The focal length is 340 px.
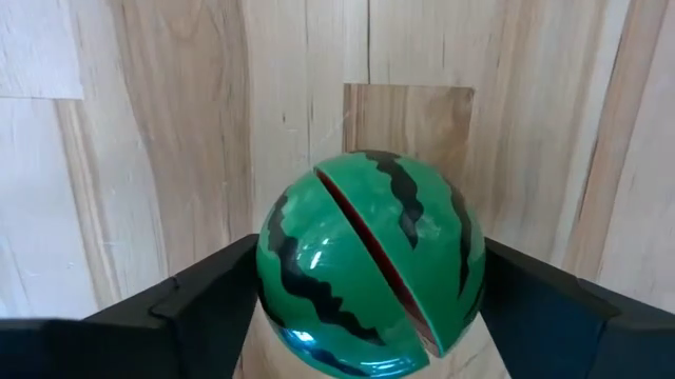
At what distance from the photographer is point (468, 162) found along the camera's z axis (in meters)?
0.120

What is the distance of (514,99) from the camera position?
113mm

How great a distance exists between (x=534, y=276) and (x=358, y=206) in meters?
0.042

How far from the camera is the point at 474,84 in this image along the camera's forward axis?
11.2 centimetres

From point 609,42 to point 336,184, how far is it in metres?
0.100

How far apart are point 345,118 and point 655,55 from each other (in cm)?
10.2

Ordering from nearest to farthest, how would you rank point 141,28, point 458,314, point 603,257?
point 458,314, point 141,28, point 603,257

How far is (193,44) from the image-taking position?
4.25 inches

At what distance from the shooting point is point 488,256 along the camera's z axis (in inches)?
3.65

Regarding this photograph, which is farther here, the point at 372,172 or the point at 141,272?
the point at 141,272

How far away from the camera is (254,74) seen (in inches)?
4.36

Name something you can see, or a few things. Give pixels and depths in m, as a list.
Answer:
- toy watermelon (371,262): 0.078 m

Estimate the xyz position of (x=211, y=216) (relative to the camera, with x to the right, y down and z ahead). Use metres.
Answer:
(-0.048, 0.009, 0.126)

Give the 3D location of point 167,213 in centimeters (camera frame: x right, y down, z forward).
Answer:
(-6.4, 0.8, 12.6)

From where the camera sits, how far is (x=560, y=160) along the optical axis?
119mm

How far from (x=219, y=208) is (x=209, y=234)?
11 millimetres

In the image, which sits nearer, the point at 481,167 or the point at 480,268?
the point at 480,268

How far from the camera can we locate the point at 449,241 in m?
0.080
